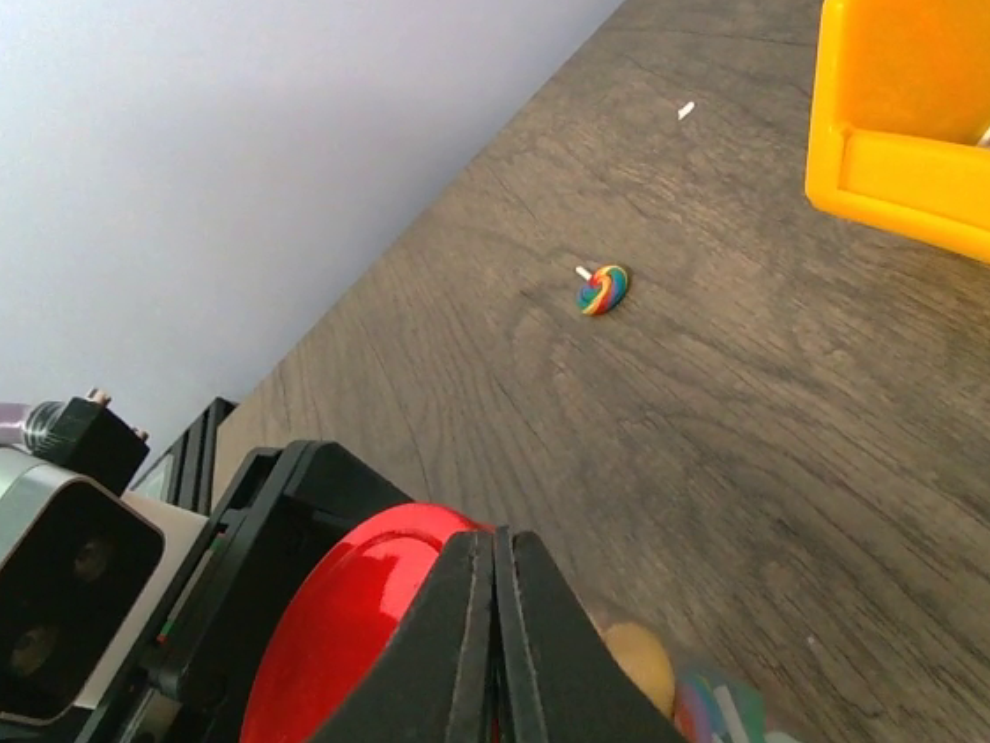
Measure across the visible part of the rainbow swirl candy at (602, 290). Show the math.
True span ~ 2.9 cm
Edge pixels: (584, 314), (621, 267)
Span in pixels = sqrt((621 - 584)**2 + (314 - 267)**2) = 60 px
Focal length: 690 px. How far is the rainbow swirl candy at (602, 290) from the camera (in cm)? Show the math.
Distance from the camera = focal length * true span / span in pixels = 690 * 2.9 / 60 = 33.4 cm
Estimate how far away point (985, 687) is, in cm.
15.4
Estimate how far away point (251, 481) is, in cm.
19.8
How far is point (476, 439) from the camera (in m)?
0.338
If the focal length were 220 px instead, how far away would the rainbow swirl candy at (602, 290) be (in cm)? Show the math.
Distance from the camera = focal length * true span / span in pixels = 220 * 2.9 / 60 = 10.6 cm
